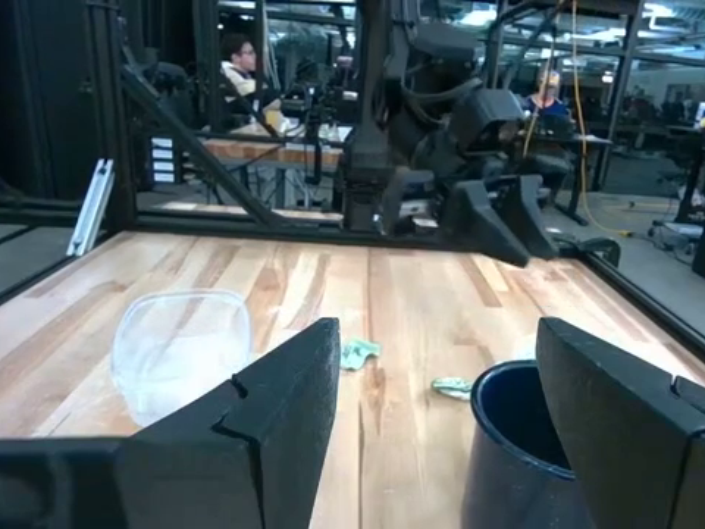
In the photo, the black mug at 522,491 is found to the right of the gripper.
For the fingers to point right at the black mug at 522,491, the wrist-cam view says move down.
The gripper's remaining advance to be level with the black mug at 522,491 is 4.5cm.
